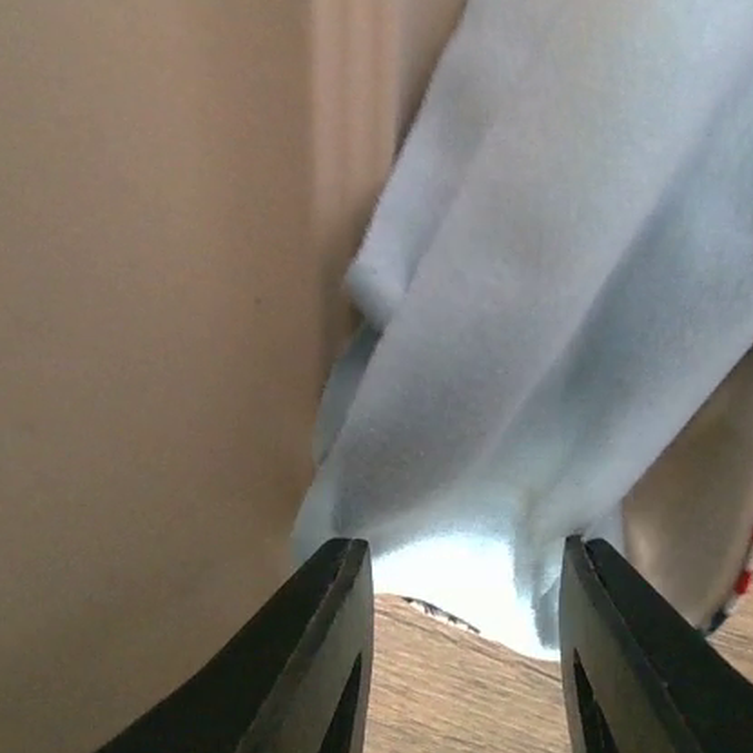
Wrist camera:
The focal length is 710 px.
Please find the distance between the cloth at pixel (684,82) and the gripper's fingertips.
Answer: approx. 2.7 inches
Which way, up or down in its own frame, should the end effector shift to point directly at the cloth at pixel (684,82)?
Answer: up
